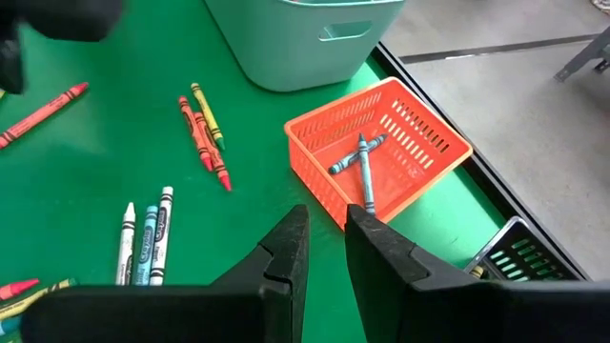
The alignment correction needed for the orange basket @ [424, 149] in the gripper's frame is 11.8 centimeters to the right and 4.0 centimeters down.
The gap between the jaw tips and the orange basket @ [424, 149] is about 25.2 centimeters.
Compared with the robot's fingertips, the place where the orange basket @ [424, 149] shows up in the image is higher.
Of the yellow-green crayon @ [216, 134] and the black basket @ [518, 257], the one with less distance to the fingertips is the yellow-green crayon.
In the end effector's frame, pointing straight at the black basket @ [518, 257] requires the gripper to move down.
